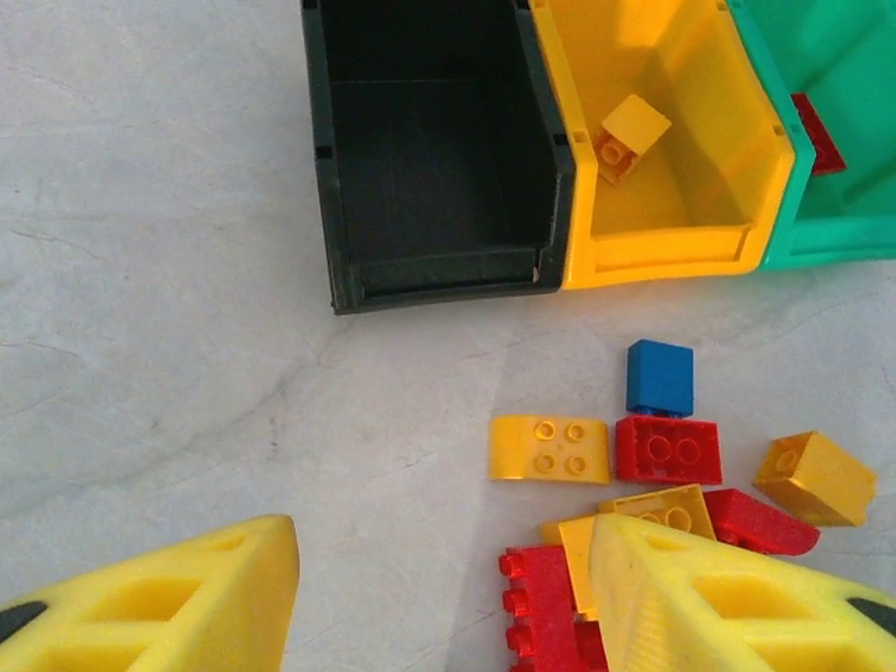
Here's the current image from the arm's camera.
If the hand sits mid-frame, which side of it, left or right, has more room to spare because of the yellow brick at (814, 479)? Left
With pixel x increasing to the right, is the yellow brick at (814, 479)'s x-coordinate minus the image centre's x positive or negative? Positive
If you covered the left half of this photo with your hand, would most of the small blue brick at (661, 367) still be visible? Yes
With y measured upward from the image's bottom edge, which of the small blue brick at (661, 367) or the yellow brick at (814, 479) comes first when sorting by y descending? The small blue brick
If the camera were level and pointing due north, would the small blue brick at (661, 367) be toward the west or east? East
